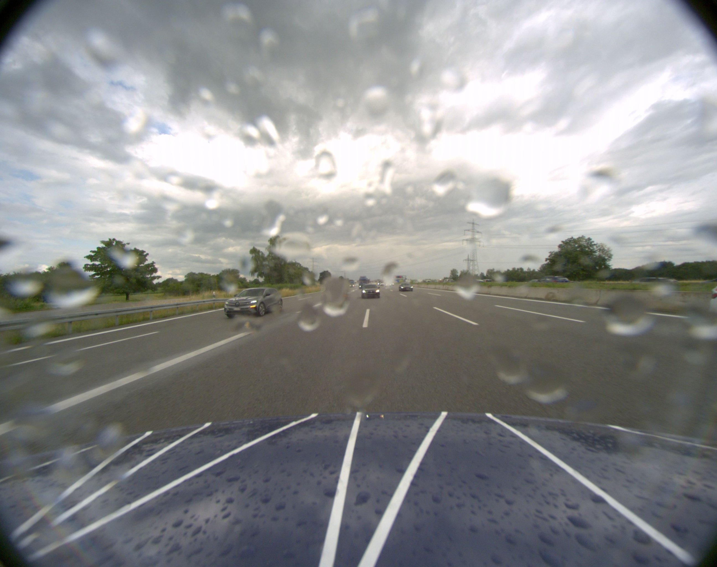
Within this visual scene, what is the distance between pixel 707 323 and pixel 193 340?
504 inches

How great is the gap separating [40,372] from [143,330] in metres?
5.76

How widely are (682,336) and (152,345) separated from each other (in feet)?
44.2

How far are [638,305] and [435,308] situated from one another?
8861mm

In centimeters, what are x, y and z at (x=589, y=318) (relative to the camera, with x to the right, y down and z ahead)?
(870, 122, 953)

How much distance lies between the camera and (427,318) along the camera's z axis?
11097 millimetres

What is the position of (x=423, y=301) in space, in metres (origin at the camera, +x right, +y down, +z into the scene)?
(5.01, 1.16, 19.68)

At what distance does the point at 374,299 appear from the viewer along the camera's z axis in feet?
75.9

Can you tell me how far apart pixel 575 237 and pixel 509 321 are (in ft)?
288

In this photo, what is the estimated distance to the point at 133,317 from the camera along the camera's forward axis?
510 inches

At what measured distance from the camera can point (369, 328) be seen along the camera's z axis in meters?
8.97

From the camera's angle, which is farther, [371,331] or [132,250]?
[132,250]

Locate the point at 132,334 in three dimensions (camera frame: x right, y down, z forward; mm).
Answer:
(-8821, 1872, 9790)

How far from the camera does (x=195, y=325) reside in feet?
37.6

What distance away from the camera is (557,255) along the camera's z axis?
2853 inches

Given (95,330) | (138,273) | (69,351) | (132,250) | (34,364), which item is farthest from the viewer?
(132,250)

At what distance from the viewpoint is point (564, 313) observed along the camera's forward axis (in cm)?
1131

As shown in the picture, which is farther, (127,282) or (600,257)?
(600,257)

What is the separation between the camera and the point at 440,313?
1232cm

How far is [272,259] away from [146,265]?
3920cm

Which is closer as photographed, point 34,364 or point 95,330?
point 34,364

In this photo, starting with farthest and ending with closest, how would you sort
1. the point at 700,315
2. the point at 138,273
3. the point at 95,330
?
the point at 138,273, the point at 95,330, the point at 700,315

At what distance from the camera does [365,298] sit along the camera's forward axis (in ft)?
82.2
